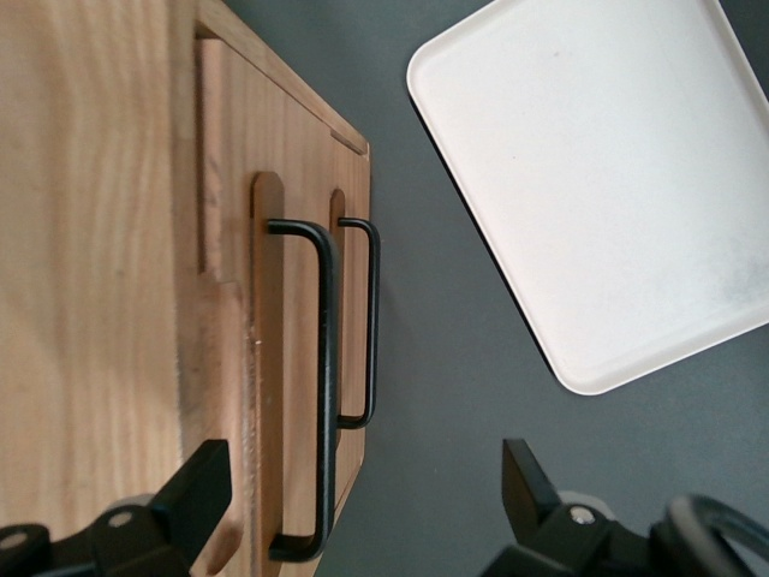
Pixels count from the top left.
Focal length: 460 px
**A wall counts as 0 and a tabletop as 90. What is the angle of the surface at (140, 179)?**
About 89°

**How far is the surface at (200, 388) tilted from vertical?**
About 4°

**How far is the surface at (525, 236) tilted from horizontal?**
About 1°

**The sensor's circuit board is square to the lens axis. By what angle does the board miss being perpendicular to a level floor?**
About 77°

